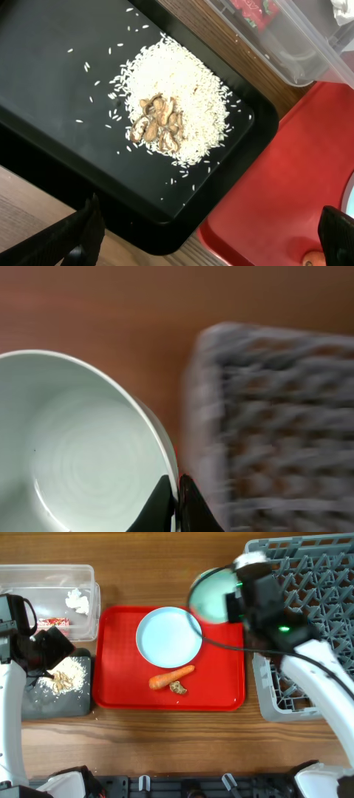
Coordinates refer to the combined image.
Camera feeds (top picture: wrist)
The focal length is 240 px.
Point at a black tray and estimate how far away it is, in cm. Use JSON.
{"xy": [41, 66], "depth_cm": 22.0}
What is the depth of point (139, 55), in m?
0.229
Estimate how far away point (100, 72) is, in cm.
22.7
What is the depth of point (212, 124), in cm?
24.7
